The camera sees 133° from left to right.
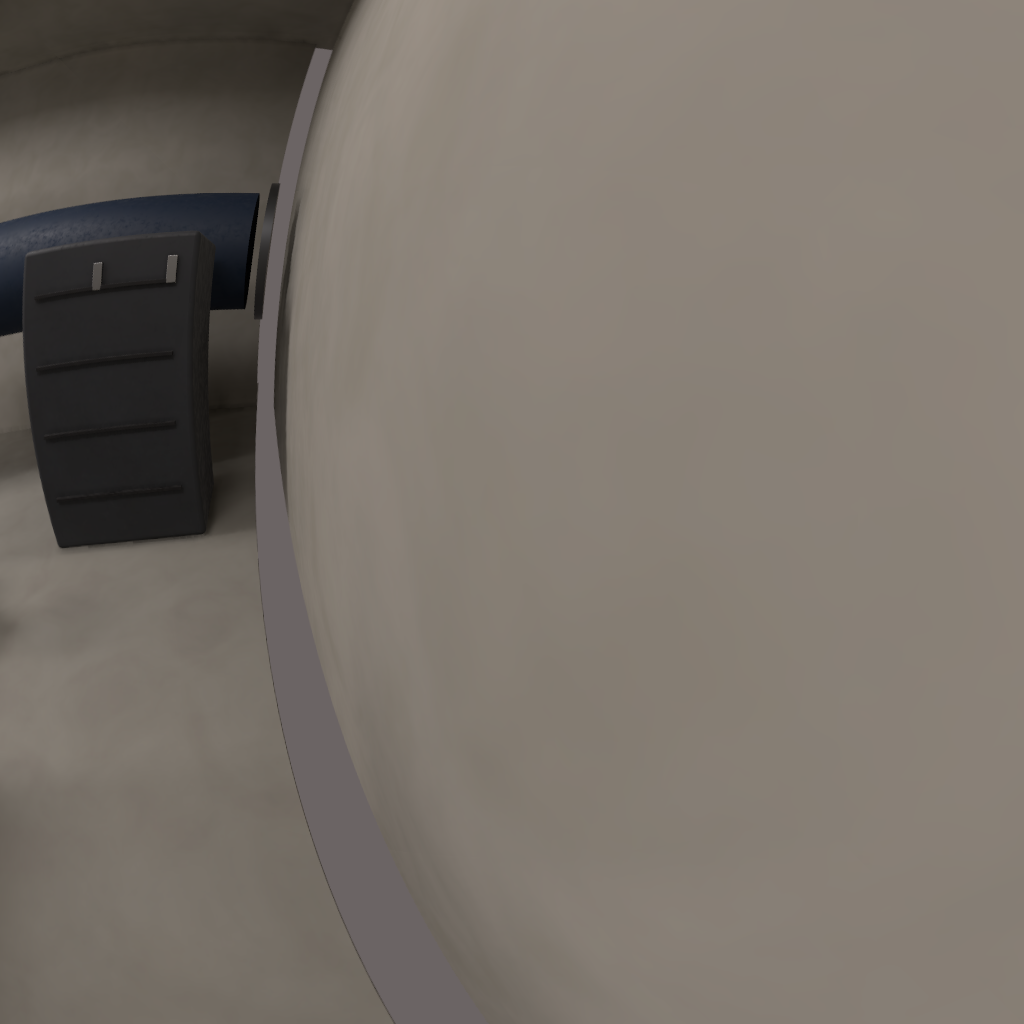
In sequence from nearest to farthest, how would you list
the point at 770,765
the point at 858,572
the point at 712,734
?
1. the point at 858,572
2. the point at 770,765
3. the point at 712,734

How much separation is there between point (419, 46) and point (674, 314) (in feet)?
1.974

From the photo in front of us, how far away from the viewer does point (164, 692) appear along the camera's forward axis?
3.762 feet

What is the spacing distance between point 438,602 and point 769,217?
1.061 feet

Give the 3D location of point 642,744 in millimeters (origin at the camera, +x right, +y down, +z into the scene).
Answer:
(55, 98, 163)

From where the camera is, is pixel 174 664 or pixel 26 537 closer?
pixel 174 664

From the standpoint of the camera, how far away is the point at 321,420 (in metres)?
0.841

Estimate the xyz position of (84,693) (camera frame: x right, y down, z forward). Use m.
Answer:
(-1.579, 0.671, 0.973)

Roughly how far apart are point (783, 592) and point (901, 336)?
0.079 metres

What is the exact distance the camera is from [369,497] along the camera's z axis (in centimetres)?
50.7

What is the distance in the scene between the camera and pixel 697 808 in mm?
136

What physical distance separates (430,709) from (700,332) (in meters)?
0.393

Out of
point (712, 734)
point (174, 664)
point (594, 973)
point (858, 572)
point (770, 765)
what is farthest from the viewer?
point (174, 664)

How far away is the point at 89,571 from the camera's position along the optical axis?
1.495 m

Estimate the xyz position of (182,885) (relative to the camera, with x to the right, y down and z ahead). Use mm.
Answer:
(-868, 984, 617)

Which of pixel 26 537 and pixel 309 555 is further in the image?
pixel 26 537

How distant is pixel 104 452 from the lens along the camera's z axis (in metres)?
1.531

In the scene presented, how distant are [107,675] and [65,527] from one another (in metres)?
1.123

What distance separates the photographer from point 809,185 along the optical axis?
8.2cm

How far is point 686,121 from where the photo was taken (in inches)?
4.27

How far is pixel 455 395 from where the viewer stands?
284 millimetres

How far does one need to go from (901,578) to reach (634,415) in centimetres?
10.7

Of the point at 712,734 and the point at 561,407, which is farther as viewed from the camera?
the point at 561,407
